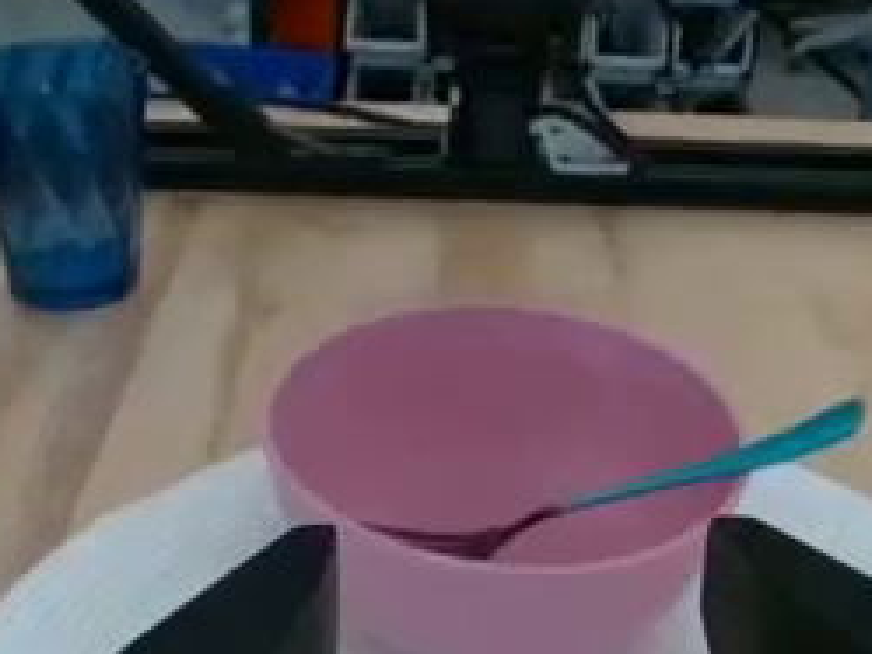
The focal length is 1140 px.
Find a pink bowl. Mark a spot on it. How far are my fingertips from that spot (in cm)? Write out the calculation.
Where the fingertips would meet: at (519, 562), depth ≈ 10.9 cm
Pink bowl: at (460, 414), depth ≈ 41.5 cm
Ahead = object depth - fingertip depth = 41.5 - 10.9 = 30.6 cm
Right of the fingertips ≈ 0.8 cm
Down from the fingertips ≈ -0.2 cm
Distance = sqrt(ahead^2 + right^2 + down^2) = sqrt(30.6^2 + 0.8^2 + (-0.2)^2) = 30.6 cm
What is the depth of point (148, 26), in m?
0.654
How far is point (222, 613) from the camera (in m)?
0.082
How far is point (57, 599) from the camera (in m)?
0.377
